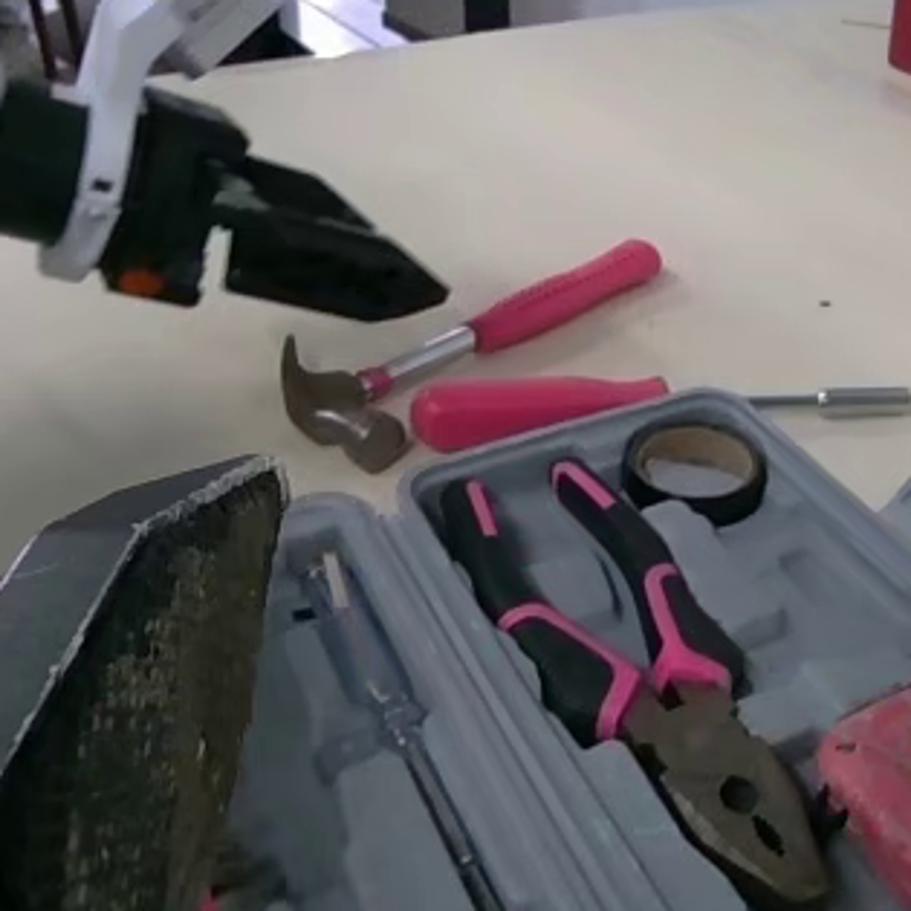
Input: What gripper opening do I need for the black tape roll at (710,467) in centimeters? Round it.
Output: Around 4 cm.
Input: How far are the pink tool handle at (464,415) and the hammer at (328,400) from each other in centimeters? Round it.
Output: Around 5 cm.
